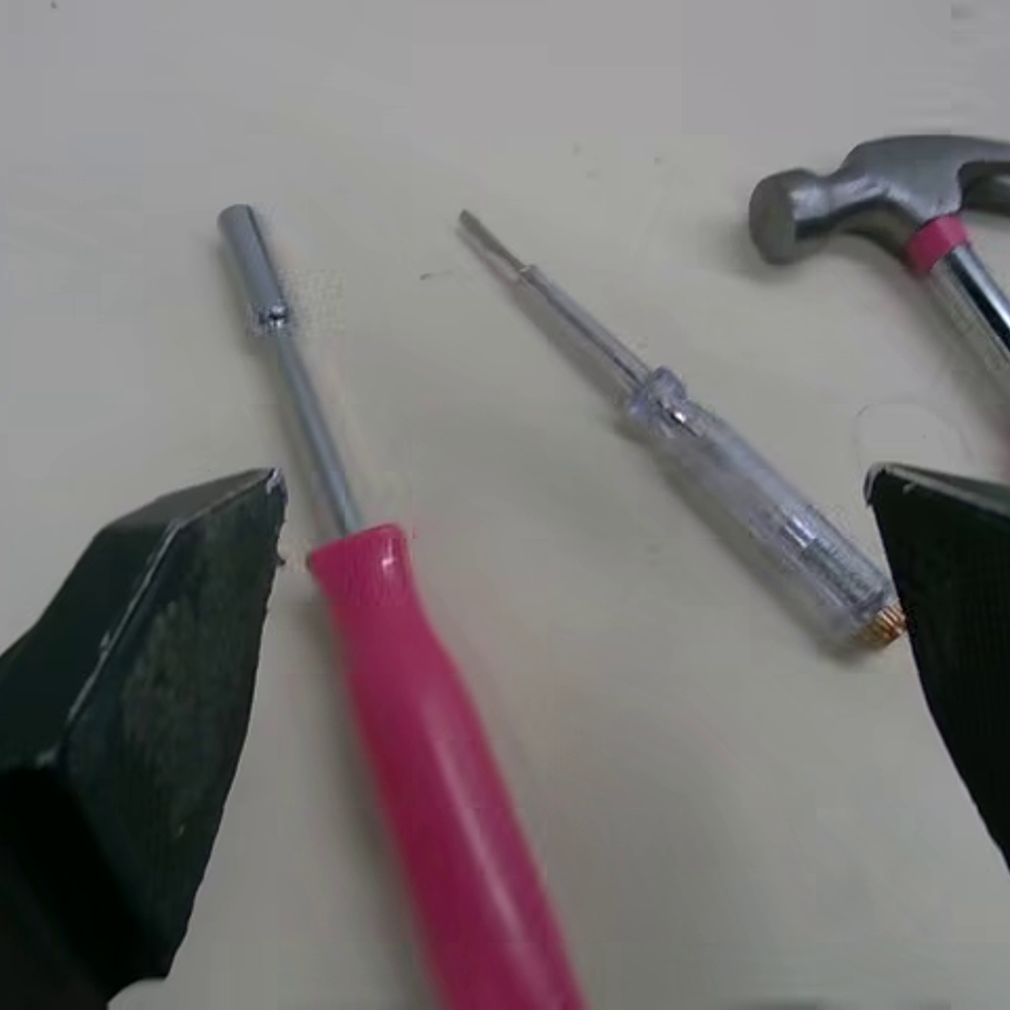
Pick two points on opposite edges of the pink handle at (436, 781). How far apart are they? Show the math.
Actual size ≈ 1.8 cm
Edges: (381, 801), (492, 762)
Size in pixels = sqrt((492 - 381)^2 + (801 - 762)^2) = 118 px
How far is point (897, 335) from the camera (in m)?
0.176
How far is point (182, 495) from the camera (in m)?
0.081
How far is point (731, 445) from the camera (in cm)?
16.2
